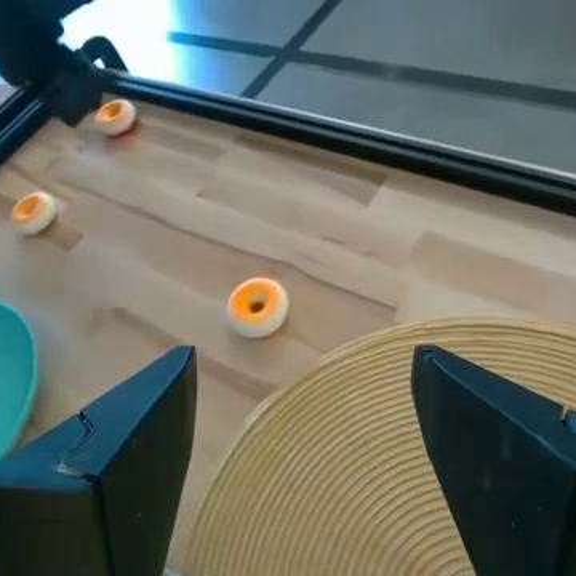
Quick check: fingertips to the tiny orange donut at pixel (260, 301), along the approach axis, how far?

27.9 centimetres

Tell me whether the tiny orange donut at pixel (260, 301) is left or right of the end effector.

left

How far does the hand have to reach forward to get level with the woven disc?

15.8 centimetres

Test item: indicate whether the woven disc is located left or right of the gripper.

right

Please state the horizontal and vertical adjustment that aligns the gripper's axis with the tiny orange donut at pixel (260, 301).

1.6 centimetres left, then 9.8 centimetres down

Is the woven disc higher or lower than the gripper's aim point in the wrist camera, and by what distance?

18.6 centimetres down

